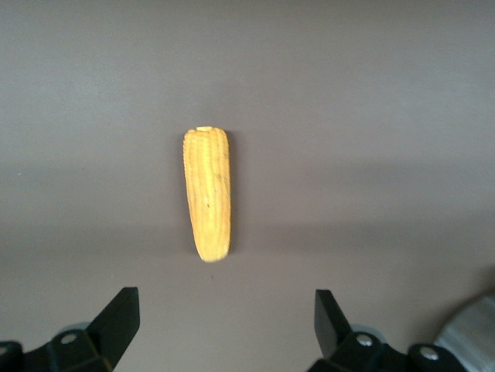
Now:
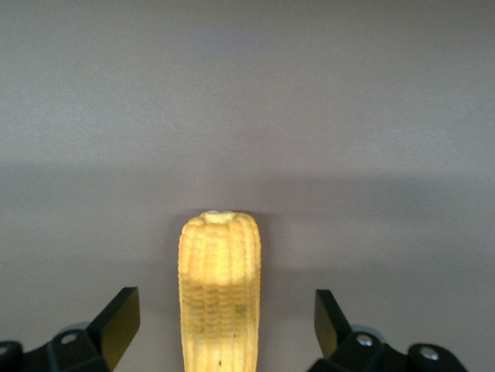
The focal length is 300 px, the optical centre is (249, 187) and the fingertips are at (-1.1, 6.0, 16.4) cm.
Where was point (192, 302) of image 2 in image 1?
[191, 173]
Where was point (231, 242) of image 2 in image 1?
[210, 139]
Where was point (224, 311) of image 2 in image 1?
[208, 177]
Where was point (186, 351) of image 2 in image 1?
[190, 203]
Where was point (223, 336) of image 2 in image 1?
[209, 191]
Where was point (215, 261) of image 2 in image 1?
[202, 149]
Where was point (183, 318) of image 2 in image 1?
[188, 185]
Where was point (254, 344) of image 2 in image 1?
[226, 198]
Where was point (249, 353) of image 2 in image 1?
[224, 202]
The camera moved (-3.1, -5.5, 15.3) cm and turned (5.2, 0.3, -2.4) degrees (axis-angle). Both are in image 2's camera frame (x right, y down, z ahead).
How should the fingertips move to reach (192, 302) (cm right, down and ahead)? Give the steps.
Same point in image 1: (191, 173)
Lens distortion: small
Corrected for the turn = (191, 173) rotated by (-5.2, -0.3, 2.4) degrees = (189, 198)
Disparity in y = 198 − 302 = -104 px
Pixels from centre = 198 − 187 = 11 px
Depth = (focal length × move down − pixels from centre × move ahead) ÷ disparity = (300 × (-5.5) − 11 × 15.3) ÷ (-104) = (-1650 − 168.3) ÷ (-104) = -1818.3 ÷ (-104) = 17.5 cm
Right of the camera = (x − centre x) × depth ÷ focal length = (192 − 249) × 17.5 ÷ 300 = -3.3 cm
Down from the camera = (y − centre y) × depth ÷ focal length = (302 − 187) × 17.5 ÷ 300 = 6.7 cm
From the fingertips = (right, down, depth) − fingertips = (-3.3, 6.7, 17.5) − (-1.1, 6.0, 16.4) = (-2.2, 0.7, 1.1) cm
Is that point where the fingertips would close? maybe
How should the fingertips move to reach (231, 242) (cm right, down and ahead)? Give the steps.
Same point in image 1: (210, 139)
Lens distortion: small
Corrected for the turn = (210, 139) rotated by (-5.2, -0.3, 2.4) degrees = (210, 165)
Disparity in y = 165 − 242 = -77 px
Pixels from centre = 165 − 187 = -22 px
Depth = (focal length × move down − pixels from centre × move ahead) ÷ disparity = (300 × (-5.5) − (-22) × 15.3) ÷ (-77) = (-1650 − (-336.6)) ÷ (-77) = -1313.4 ÷ (-77) = 17.1 cm
Right of the camera = (x − centre x) × depth ÷ focal length = (231 − 249) × 17.1 ÷ 300 = -1.0 cm
Down from the camera = (y − centre y) × depth ÷ focal length = (242 − 187) × 17.1 ÷ 300 = 3.1 cm
From the fingertips = (right, down, depth) − fingertips = (-1.0, 3.1, 17.1) − (-1.1, 6.0, 16.4) = (0.1, -2.9, 0.7) cm
Is that point where the fingertips would close? no
